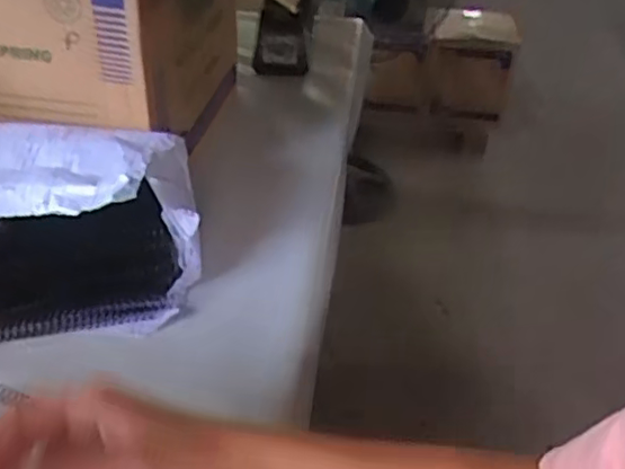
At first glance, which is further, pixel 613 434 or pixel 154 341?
pixel 154 341

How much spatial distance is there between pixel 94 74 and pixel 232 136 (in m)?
0.30

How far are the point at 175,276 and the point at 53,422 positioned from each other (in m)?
0.27

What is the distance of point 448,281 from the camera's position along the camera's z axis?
74.90 inches

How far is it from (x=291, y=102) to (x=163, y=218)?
376 mm

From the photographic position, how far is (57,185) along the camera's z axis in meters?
0.52

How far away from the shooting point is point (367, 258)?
6.097 ft

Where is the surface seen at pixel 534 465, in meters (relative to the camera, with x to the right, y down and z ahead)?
(0.120, 0.125, 0.380)

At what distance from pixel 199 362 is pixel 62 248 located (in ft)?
0.48

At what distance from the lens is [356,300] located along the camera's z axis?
1749 millimetres

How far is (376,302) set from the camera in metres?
1.77

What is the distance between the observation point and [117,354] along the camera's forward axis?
54.0cm

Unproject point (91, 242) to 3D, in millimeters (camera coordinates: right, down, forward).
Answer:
(-179, 7, 553)

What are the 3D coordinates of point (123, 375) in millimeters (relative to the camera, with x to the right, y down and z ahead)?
(-148, 111, 534)

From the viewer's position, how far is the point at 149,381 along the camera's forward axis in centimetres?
53.5

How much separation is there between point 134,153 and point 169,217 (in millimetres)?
57

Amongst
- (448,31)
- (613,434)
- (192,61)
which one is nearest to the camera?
(613,434)

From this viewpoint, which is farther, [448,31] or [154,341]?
[448,31]

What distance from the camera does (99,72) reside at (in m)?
0.57

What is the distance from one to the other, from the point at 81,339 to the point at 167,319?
2.73 inches

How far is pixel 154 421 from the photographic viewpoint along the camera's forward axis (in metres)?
0.33

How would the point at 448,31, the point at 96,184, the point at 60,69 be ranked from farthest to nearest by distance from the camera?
the point at 448,31
the point at 60,69
the point at 96,184

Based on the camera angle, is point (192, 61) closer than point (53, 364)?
No
